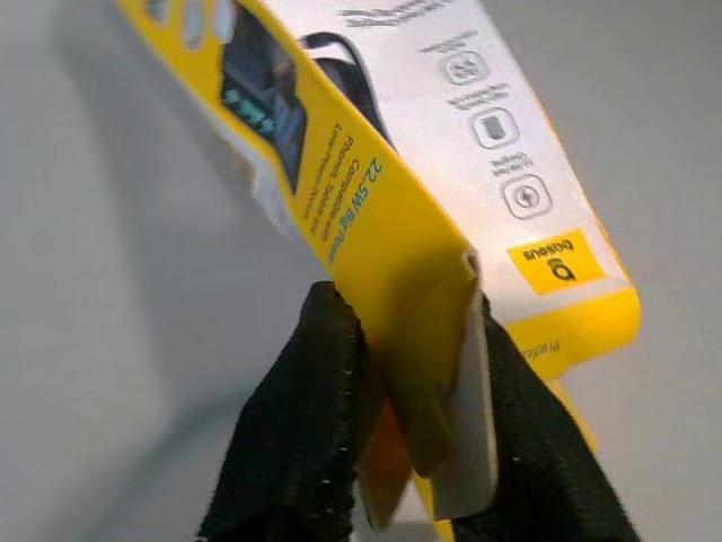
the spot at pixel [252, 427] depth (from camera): 64mm.
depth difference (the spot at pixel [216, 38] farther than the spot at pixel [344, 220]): 32mm.
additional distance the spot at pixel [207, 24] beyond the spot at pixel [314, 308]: 38mm.
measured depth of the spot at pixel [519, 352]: 70mm.
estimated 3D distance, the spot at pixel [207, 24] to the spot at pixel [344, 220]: 73mm.
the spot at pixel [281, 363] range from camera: 70mm.
